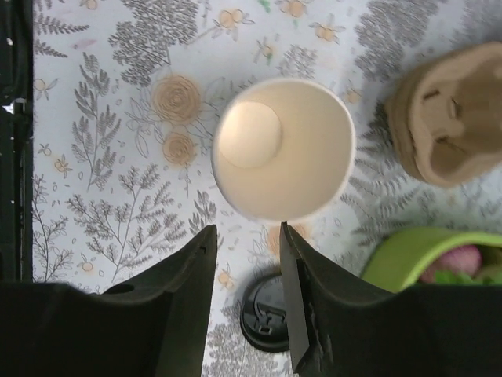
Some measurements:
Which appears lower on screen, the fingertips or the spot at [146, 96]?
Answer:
the fingertips
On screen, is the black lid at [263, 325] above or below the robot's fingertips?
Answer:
below
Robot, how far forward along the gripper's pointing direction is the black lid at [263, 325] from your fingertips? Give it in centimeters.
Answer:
2 cm
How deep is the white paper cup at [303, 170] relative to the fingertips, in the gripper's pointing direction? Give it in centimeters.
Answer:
8 cm
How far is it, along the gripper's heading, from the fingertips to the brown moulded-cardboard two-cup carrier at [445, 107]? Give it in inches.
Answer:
7 in
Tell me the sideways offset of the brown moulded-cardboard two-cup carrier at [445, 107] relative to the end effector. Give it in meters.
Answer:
0.18 m to the right
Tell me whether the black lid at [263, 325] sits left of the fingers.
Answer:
no
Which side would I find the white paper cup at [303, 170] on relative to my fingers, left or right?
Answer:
right
